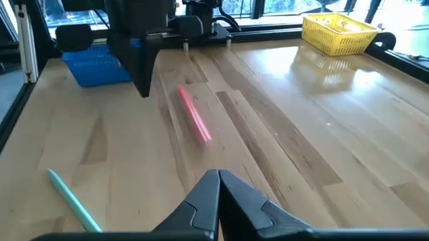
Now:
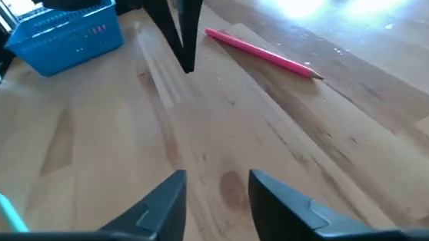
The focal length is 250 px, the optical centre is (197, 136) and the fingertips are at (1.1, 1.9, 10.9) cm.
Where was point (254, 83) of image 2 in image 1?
[240, 138]
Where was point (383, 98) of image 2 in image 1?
[312, 168]
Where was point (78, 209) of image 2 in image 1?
[112, 194]
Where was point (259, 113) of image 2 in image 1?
[239, 159]
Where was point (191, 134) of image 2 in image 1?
[195, 162]
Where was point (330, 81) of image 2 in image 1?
[286, 150]
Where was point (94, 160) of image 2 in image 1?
[123, 162]
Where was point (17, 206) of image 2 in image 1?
[65, 182]
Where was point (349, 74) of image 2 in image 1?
[298, 148]
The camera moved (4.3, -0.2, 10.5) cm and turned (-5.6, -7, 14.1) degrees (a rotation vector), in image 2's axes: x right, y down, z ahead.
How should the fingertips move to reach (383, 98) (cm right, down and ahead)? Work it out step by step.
Match in image 1: (312, 168)
Lens distortion: small
With the camera's turn undone = (312, 168) rotated by (5.6, 7, -14.1) degrees = (353, 110)
Shift in x = 353 - 383 = -30 px
Pixels from centre = 353 - 197 = 156 px
Depth = (focal length * move right - pixels from centre * move ahead) / shift = (250 * 4.3 - 156 * 10.5) / (-30) = (1075 - 1638) / (-30) = -563 / (-30) = 18.8 cm
Right of the camera: about 14.2 cm
Down from the camera: about -2.9 cm
Offset = (right, down, depth) - fingertips = (14.2, -2.9, 18.8) - (1.1, 1.9, 10.9) = (13.1, -4.8, 7.9) cm
Between the fingers? no
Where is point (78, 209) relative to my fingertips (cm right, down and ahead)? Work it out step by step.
Match in image 1: (112, 194)
Lens distortion: small
With the camera's turn undone = (112, 194) rotated by (5.6, 7, -14.1) degrees = (159, 182)
Shift in x = 159 - 78 = 81 px
Pixels from centre = 159 - 197 = -38 px
Depth = (focal length * move right - pixels from centre * move ahead) / shift = (250 * 4.3 - (-38) * 10.5) / 81 = (1075 - (-399)) / 81 = 1474 / 81 = 18.2 cm
Right of the camera = (x - centre x) * depth / focal length = (78 - 197) * 18.2 / 250 = -8.7 cm
Down from the camera = (y - centre y) * depth / focal length = (209 - 136) * 18.2 / 250 = 5.3 cm
Offset = (right, down, depth) - fingertips = (-8.7, 5.3, 18.2) - (1.1, 1.9, 10.9) = (-9.8, 3.4, 7.3) cm
Between the fingers? no
